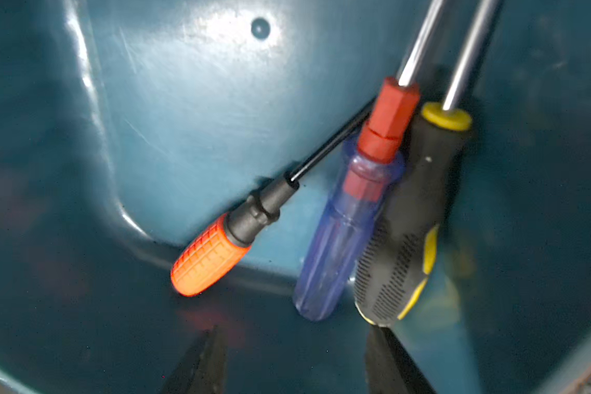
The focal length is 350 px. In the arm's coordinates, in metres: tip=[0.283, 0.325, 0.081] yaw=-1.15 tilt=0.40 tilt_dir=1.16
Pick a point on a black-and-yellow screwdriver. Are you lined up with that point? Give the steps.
Black-and-yellow screwdriver: pixel (399, 255)
Going straight down, the gripper lands at: (329, 272)
Offset right in the image ≈ 0.025 m
Offset up in the image ≈ 0.012 m
Image right, in the arm's axes = (cos(yaw), sin(yaw)) = (cos(-1.15), sin(-1.15)) = (0.408, -0.913)
Image up, in the arm's axes = (-sin(yaw), cos(yaw)) = (0.913, 0.408)
Move = offset right · image right + offset up · image up = 0.025 · (0.408, -0.913) + 0.012 · (0.913, 0.408) = (0.021, -0.018) m
New position = tip + move = (0.283, 0.325) + (0.021, -0.018) = (0.304, 0.307) m
Length of the move = √(0.021² + (-0.018)²) = 0.028 m
Lined up (within 0.02 m)? 0.028 ≥ 0.02, so no
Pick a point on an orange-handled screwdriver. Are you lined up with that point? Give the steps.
Orange-handled screwdriver: pixel (219, 247)
Going straight down, the gripper lands at: (329, 272)
Offset right in the image ≈ -0.042 m
Offset up in the image ≈ 0.007 m
Image right, in the arm's axes = (cos(yaw), sin(yaw)) = (cos(-1.15), sin(-1.15)) = (0.408, -0.913)
Image up, in the arm's axes = (-sin(yaw), cos(yaw)) = (0.913, 0.408)
Move = offset right · image right + offset up · image up = -0.042 · (0.408, -0.913) + 0.007 · (0.913, 0.408) = (-0.011, 0.041) m
New position = tip + move = (0.283, 0.325) + (-0.011, 0.041) = (0.272, 0.366) m
Length of the move = √((-0.011)² + 0.041²) = 0.042 m
Lined up (within 0.02 m)? 0.042 ≥ 0.02, so no
